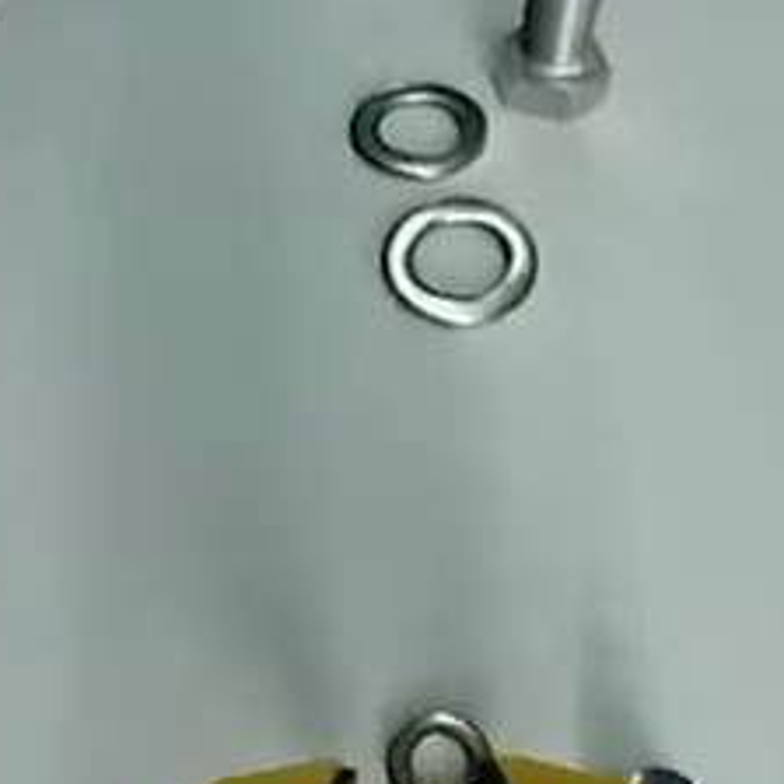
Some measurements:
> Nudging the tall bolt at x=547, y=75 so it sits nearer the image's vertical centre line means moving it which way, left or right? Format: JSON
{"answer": "left"}
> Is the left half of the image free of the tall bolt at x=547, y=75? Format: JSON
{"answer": "yes"}
